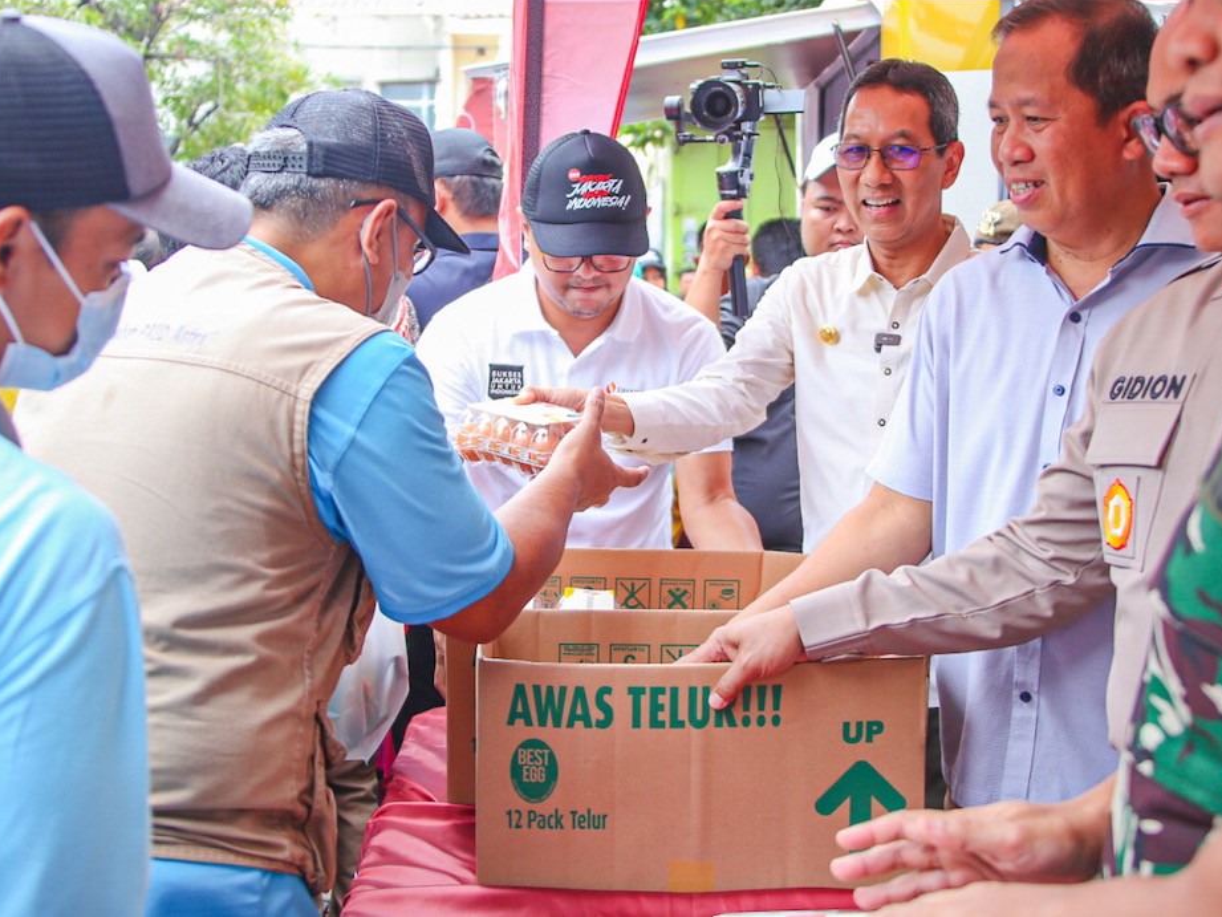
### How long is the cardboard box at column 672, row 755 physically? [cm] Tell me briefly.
My estimate is 49 centimetres.

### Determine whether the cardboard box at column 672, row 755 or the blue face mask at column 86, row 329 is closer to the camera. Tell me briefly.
It's the blue face mask.

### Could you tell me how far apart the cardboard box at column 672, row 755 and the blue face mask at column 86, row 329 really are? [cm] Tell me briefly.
About 73 centimetres.

